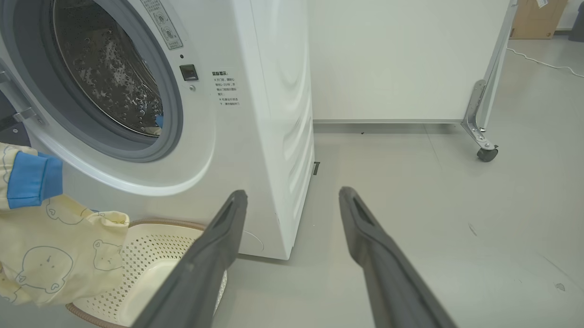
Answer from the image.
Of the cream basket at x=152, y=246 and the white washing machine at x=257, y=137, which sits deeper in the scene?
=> The cream basket is further.
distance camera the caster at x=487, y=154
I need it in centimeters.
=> Maybe 80.6 cm.
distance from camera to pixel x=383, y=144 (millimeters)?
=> It's about 974 mm away.
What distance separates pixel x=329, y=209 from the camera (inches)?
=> Approximately 28.4 in.
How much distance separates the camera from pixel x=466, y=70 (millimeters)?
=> Approximately 831 mm.
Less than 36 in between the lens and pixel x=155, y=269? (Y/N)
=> Y
